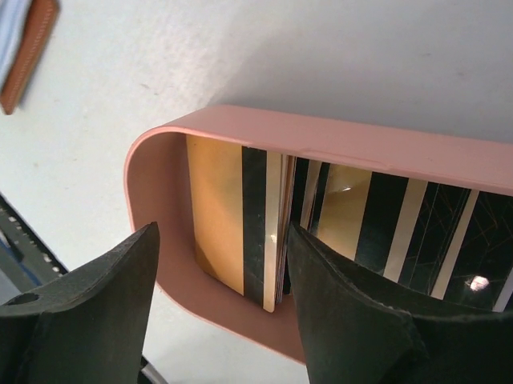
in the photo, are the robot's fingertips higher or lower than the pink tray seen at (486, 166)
lower
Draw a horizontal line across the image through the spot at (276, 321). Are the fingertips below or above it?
above
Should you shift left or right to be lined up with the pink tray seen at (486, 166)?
right
